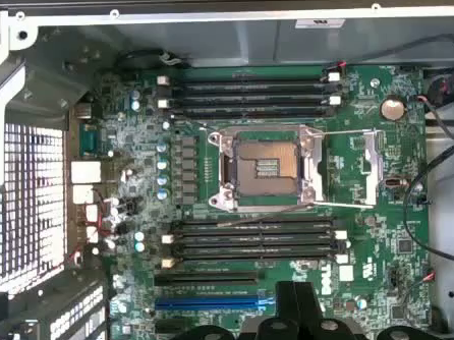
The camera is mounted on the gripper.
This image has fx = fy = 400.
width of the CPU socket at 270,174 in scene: 0.086 m
